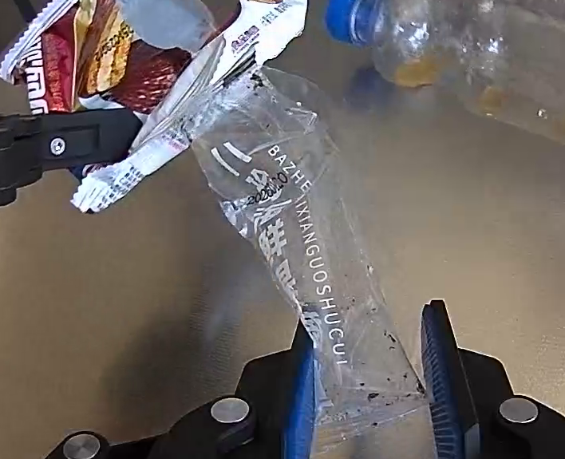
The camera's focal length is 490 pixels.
depth of pixel column 239, row 434
(A) 7.6 centimetres (B) 13.5 centimetres
Answer: (A)
Report the depth value at pixel column 53, row 282.
(A) 10.6 centimetres (B) 22.7 centimetres (C) 48.9 centimetres (D) 4.9 centimetres
Answer: (B)
Tell me the distance between the camera and pixel column 476, row 385.
(A) 8.2 centimetres (B) 4.2 centimetres (C) 2.2 centimetres
Answer: (A)
How far is pixel column 233, row 77 from where the picture was taken?
(A) 16.7 centimetres (B) 28.0 centimetres
Answer: (A)
Of pixel column 42, row 363 and pixel column 467, row 421, which has the smaller depth?
(A) pixel column 467, row 421 (B) pixel column 42, row 363
Answer: (A)
I need the actual distance from pixel column 53, row 282 to pixel column 467, row 421, not the on-screen one.
(A) 13.1 centimetres (B) 21.2 centimetres (C) 8.1 centimetres
Answer: (B)
Find the distance between pixel column 76, row 156 and the camera.
(A) 10.1 centimetres (B) 15.0 centimetres
Answer: (B)
Estimate, in the real 3D scene, the distance from pixel column 233, row 77 to pixel column 476, row 385.
(A) 9.1 centimetres (B) 12.9 centimetres
Answer: (B)
